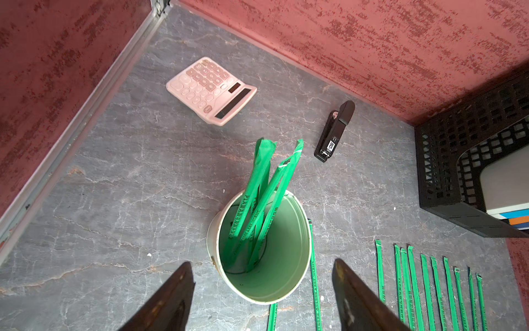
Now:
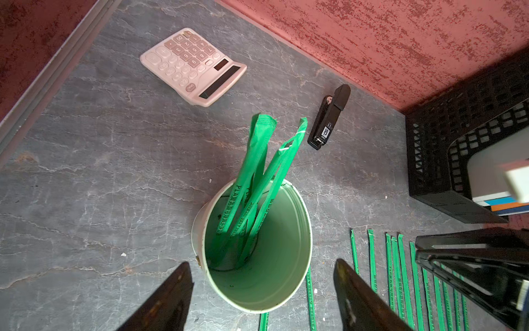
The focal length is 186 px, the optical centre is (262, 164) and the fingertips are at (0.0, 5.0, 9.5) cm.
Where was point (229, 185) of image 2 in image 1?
[239, 195]
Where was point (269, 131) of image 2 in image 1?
[270, 152]
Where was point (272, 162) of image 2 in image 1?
[274, 177]
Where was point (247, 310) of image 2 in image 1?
[253, 302]
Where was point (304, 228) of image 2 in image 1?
[305, 234]
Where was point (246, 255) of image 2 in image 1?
[256, 258]
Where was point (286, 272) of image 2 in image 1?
[289, 274]
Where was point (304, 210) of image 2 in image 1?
[304, 218]
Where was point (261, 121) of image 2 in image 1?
[263, 145]
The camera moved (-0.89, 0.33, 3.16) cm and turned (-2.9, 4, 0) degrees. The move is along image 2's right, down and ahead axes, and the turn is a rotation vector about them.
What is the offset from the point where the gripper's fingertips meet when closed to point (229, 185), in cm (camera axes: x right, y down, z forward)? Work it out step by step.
Same point in image 1: (239, 195)
Lens distortion: small
With the camera's turn undone = (239, 195) rotated by (2.9, -4, 0) degrees = (226, 186)
Shift in x = 226 - 229 = -3 px, too small to triangulate
Depth by eye ≈ 16.1 cm
Right of the camera = (x - centre x) · depth / focal length = (229 - 262) · 16.1 / 186 = -2.9 cm
Down from the camera = (y - centre y) · depth / focal length = (185 - 164) · 16.1 / 186 = 1.8 cm
From the fingertips = (right, down, depth) - fingertips = (-2.9, 1.8, 16.1) - (0.0, 5.0, 9.5) = (-2.9, -3.2, 6.6) cm
Between the fingers? no
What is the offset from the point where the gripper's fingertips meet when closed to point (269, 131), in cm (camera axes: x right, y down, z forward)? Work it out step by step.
Same point in image 1: (270, 152)
Lens distortion: small
With the camera's turn undone = (270, 152) rotated by (2.9, -4, 0) degrees = (257, 143)
Shift in x = 257 - 269 = -12 px
Pixels from centre = 257 - 262 = -5 px
Depth = (focal length · move right - pixels from centre · move ahead) / shift = (186 · (-0.89) - (-5) · 3.16) / (-12) = (-165.54 - (-15.8)) / (-12) = -149.74 / (-12) = 12.5 cm
Right of the camera = (x - centre x) · depth / focal length = (269 - 262) · 12.5 / 186 = 0.5 cm
Down from the camera = (y - centre y) · depth / focal length = (131 - 164) · 12.5 / 186 = -2.2 cm
From the fingertips = (right, down, depth) - fingertips = (0.5, -2.2, 12.5) - (0.0, 5.0, 9.5) = (0.5, -7.2, 3.0) cm
Between the fingers? no
